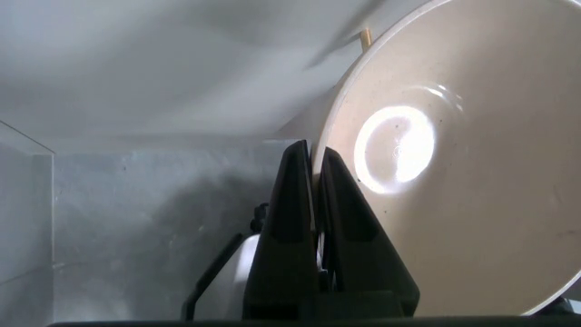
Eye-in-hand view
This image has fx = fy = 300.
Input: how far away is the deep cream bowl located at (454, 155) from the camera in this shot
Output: approximately 18.7 cm
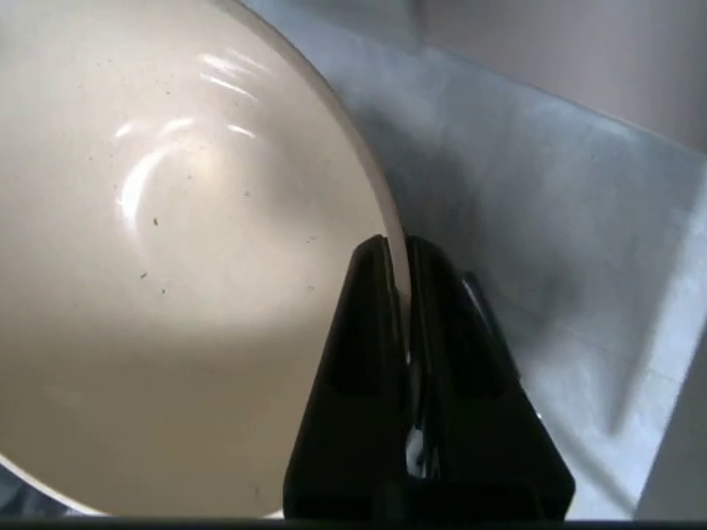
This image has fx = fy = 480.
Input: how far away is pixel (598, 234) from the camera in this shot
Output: approximately 61.5 cm
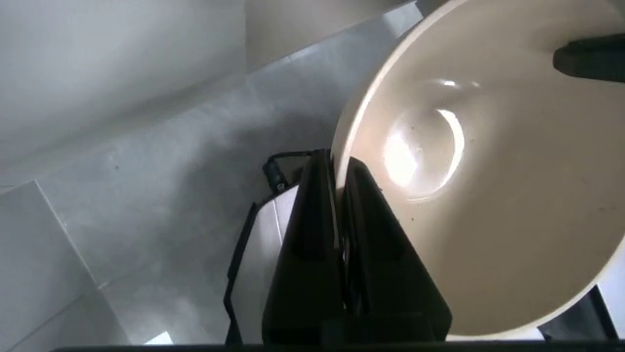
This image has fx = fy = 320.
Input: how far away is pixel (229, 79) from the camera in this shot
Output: approximately 51.3 cm
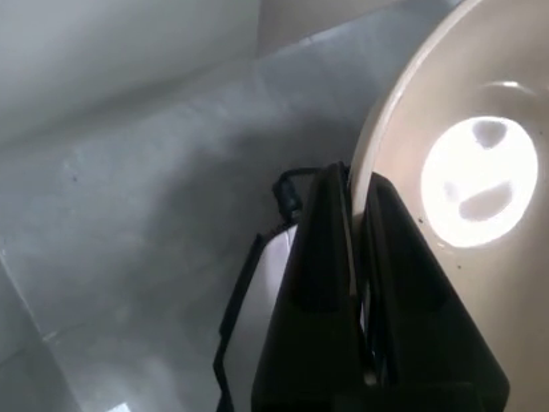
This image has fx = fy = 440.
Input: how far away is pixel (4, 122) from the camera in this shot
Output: approximately 39.7 cm
